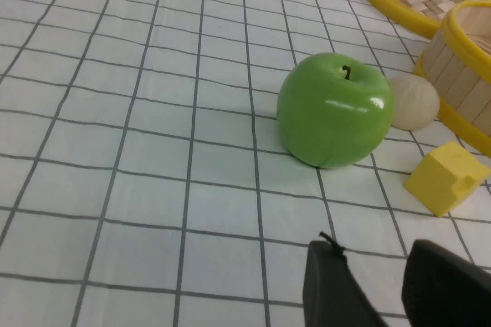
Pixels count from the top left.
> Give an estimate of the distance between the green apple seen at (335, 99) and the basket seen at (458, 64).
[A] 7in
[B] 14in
A
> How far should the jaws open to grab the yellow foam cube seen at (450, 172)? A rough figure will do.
2in
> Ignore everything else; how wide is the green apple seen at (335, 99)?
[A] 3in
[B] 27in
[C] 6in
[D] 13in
A
